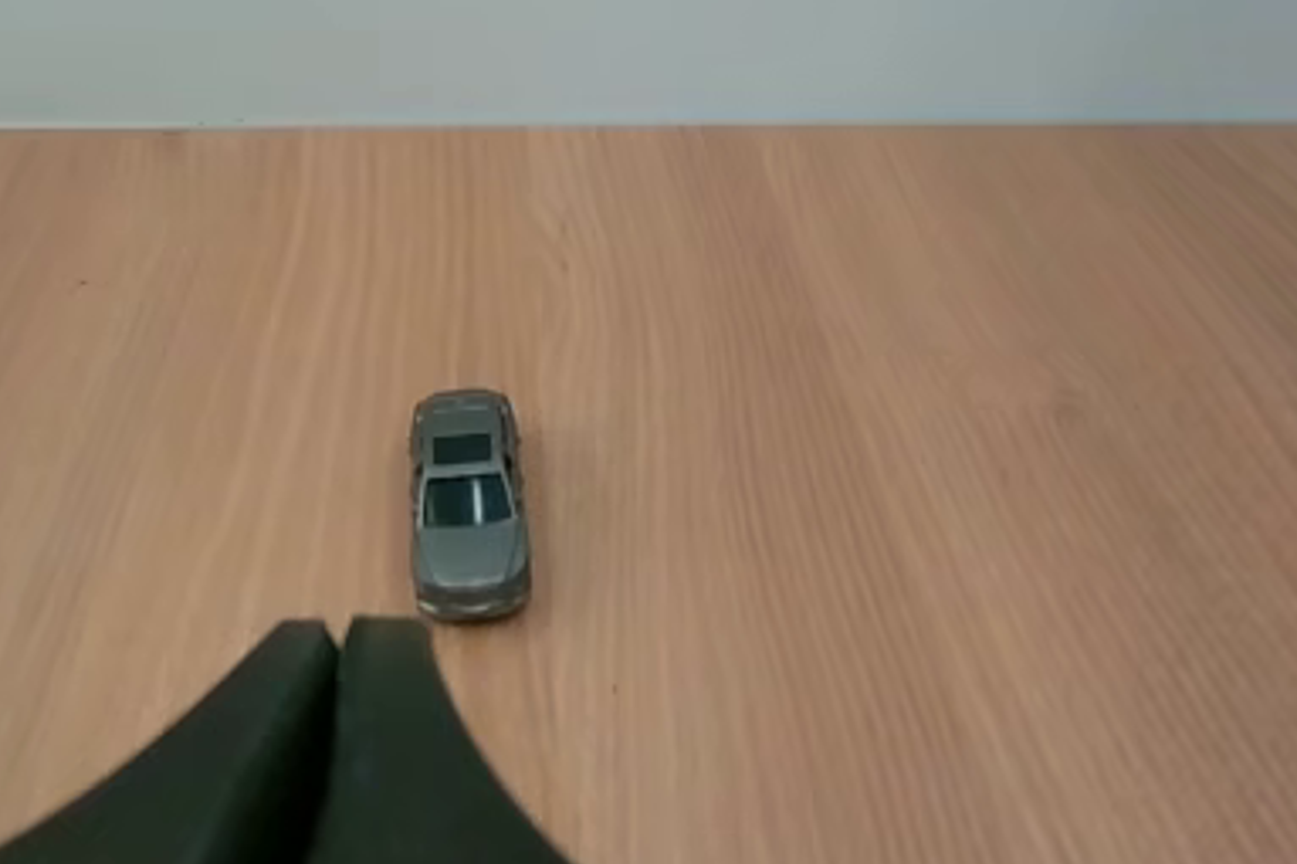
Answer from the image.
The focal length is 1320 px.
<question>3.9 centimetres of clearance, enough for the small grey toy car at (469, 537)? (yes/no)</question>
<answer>yes</answer>
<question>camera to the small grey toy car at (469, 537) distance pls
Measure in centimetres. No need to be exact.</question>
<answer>I'd estimate 29 centimetres.</answer>
